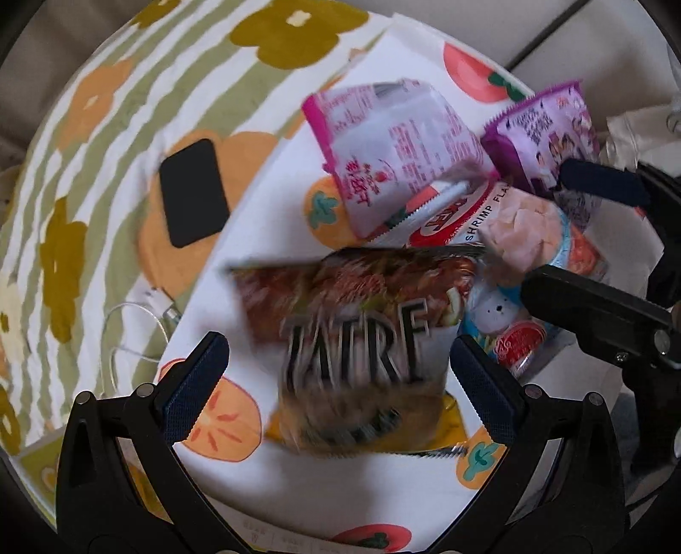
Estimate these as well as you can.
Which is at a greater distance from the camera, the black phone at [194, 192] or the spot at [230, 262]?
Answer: the black phone at [194, 192]
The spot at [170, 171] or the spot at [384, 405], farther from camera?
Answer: the spot at [170, 171]
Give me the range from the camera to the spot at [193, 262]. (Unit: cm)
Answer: 32.4 cm
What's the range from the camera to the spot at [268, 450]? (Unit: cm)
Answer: 14.9 cm
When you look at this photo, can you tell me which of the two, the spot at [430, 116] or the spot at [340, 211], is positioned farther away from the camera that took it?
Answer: the spot at [340, 211]
